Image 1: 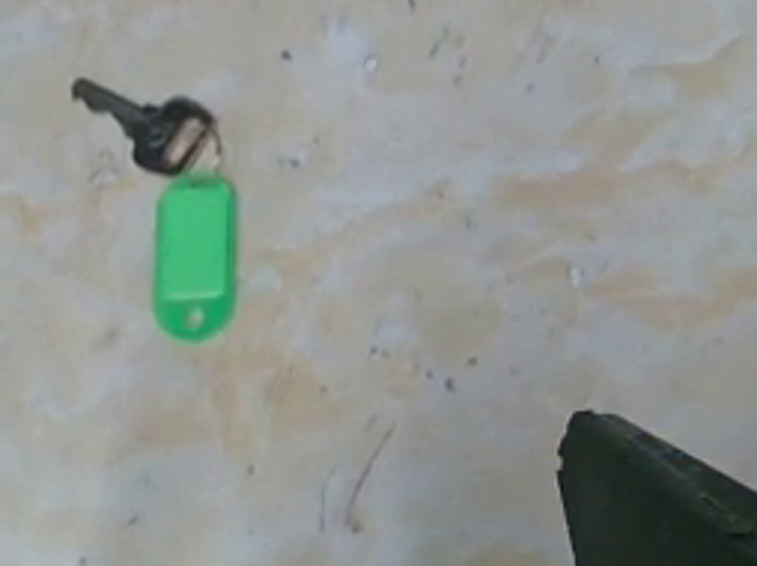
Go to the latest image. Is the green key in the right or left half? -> Left.
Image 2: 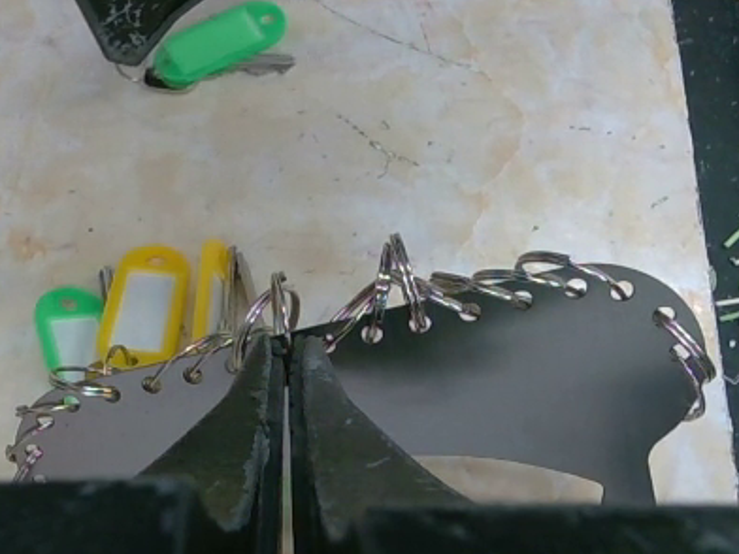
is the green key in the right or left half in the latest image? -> Left.
